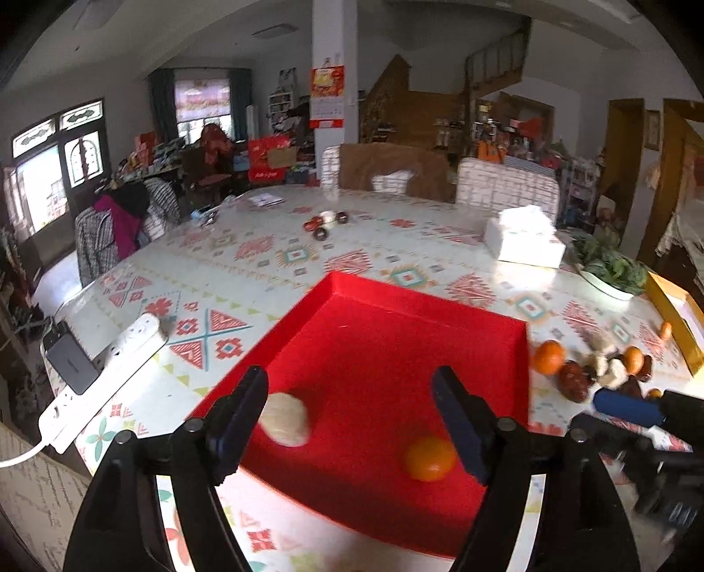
Range to the surface at column 425, row 522?
Options: 4 centimeters | 7 centimeters | 2 centimeters | 13 centimeters

13 centimeters

Range to the surface at column 507, row 374?
Options: 23 centimeters | 42 centimeters

23 centimeters

Range to the surface at column 538, row 284?
Options: 7 centimeters | 20 centimeters | 36 centimeters | 12 centimeters

36 centimeters

Range to the surface at column 441, row 500?
Options: 14 centimeters | 8 centimeters | 4 centimeters | 25 centimeters

14 centimeters

